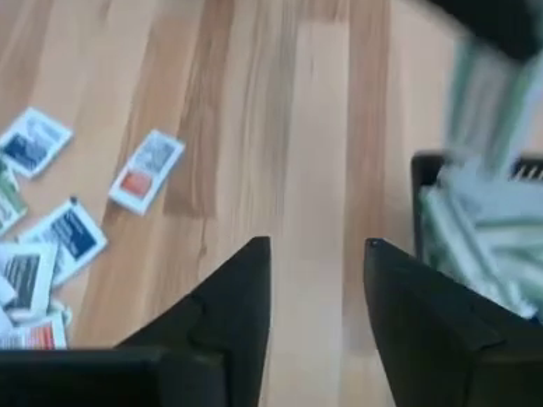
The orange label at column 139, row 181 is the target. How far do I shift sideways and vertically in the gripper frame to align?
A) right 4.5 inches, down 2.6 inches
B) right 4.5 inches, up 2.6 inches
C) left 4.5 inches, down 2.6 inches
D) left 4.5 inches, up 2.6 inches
C) left 4.5 inches, down 2.6 inches
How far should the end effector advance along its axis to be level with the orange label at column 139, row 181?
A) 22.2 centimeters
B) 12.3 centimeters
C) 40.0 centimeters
A) 22.2 centimeters
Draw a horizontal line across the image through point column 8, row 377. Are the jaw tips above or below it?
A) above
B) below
A) above
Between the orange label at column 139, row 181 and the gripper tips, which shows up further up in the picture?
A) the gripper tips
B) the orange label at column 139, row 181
B) the orange label at column 139, row 181
